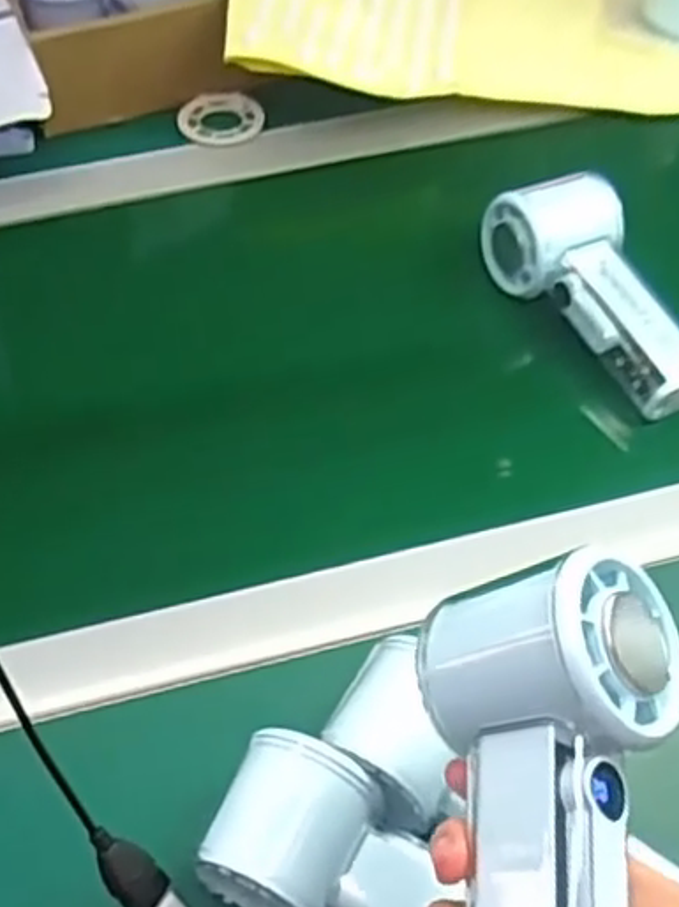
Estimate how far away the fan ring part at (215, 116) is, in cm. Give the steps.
Edge pixels: (176, 122), (265, 116)
Physical span ≈ 6.1 cm
Apparent span = √((265 − 176)² + (122 − 116)²) = 89 px
Focal length ≈ 1040 px
Depth = focal length × physical span ÷ apparent span = 1040 × 6.1 ÷ 89 = 71.3 cm
